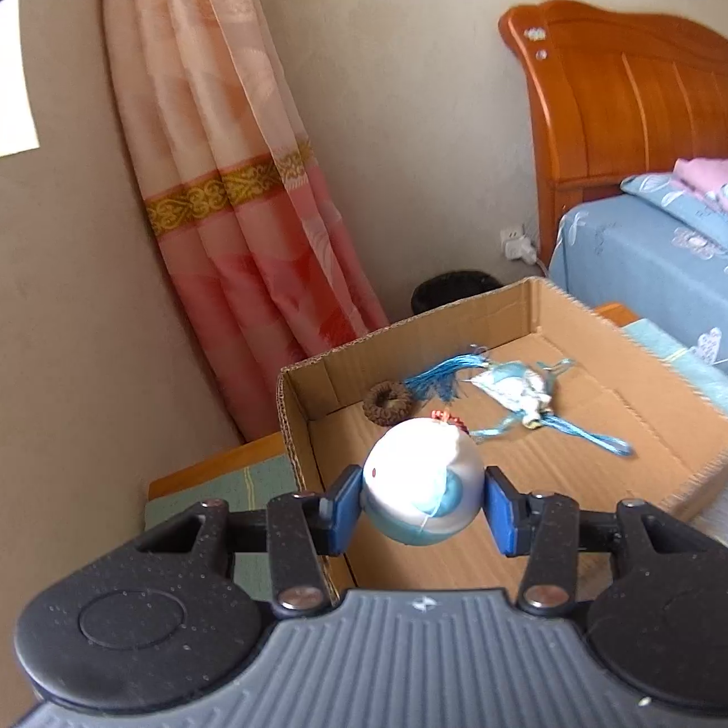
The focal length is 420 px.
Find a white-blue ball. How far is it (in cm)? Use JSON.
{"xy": [420, 485], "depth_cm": 11.9}
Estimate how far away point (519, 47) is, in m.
0.815
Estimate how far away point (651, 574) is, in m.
0.061
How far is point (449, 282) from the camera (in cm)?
119.3
